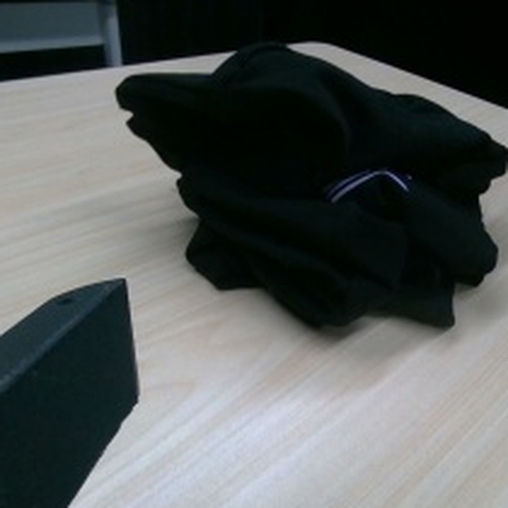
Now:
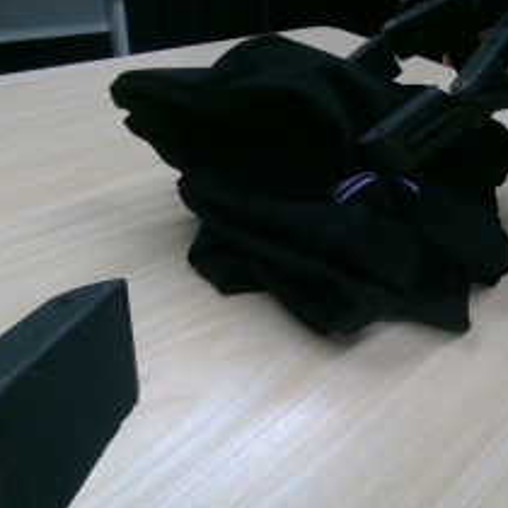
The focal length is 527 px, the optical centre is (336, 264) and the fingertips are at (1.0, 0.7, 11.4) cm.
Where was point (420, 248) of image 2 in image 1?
[408, 245]
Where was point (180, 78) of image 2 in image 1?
[183, 82]
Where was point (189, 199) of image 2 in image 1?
[189, 198]
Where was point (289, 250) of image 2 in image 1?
[283, 246]
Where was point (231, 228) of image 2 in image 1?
[228, 225]
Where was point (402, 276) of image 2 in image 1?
[391, 272]
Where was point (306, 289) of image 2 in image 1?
[299, 284]
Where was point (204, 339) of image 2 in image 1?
[201, 331]
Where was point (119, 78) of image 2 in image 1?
[124, 82]
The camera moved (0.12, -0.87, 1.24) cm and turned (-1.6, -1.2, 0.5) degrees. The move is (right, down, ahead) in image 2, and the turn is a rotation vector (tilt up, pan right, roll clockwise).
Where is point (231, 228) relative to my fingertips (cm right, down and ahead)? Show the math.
In image 1: (228, 225)
Lens distortion: small
Without the rotation = (228, 225) rotated by (1.6, 1.2, -0.5) degrees = (239, 211)
Disparity in y = 211 - 228 = -17 px
Pixels from centre = 211 - 264 = -53 px
Depth = (focal length * move down - pixels from centre * move ahead) / disparity = (527 * (-0.87) - (-53) * 1.24) / (-17) = (-458.49 - (-65.72)) / (-17) = -392.77 / (-17) = 23.1 cm
Right of the camera = (x - centre x) * depth / focal length = (231 - 336) * 23.1 / 527 = -4.6 cm
Down from the camera = (y - centre y) * depth / focal length = (228 - 264) * 23.1 / 527 = -1.6 cm
From the fingertips = (right, down, depth) - fingertips = (-4.6, -1.6, 23.1) - (1.0, 0.7, 11.4) = (-5.6, -2.3, 11.7) cm
Between the fingers? no
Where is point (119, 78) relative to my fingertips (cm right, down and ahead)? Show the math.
In image 1: (124, 82)
Lens distortion: small
Without the rotation = (124, 82) rotated by (1.6, 1.2, -0.5) degrees = (133, 69)
Disparity in x = 133 - 119 = 14 px
Pixels from centre = 133 - 336 = -203 px
Depth = (focal length * move right - pixels from centre * move ahead) / disparity = (527 * 0.12 - (-203) * 1.24) / 14 = (63.24 - (-251.72)) / 14 = 314.96 / 14 = 22.5 cm
Right of the camera = (x - centre x) * depth / focal length = (119 - 336) * 22.5 / 527 = -9.3 cm
Down from the camera = (y - centre y) * depth / focal length = (78 - 264) * 22.5 / 527 = -7.9 cm
From the fingertips = (right, down, depth) - fingertips = (-9.3, -7.9, 22.5) - (1.0, 0.7, 11.4) = (-10.3, -8.6, 11.1) cm
Between the fingers? no
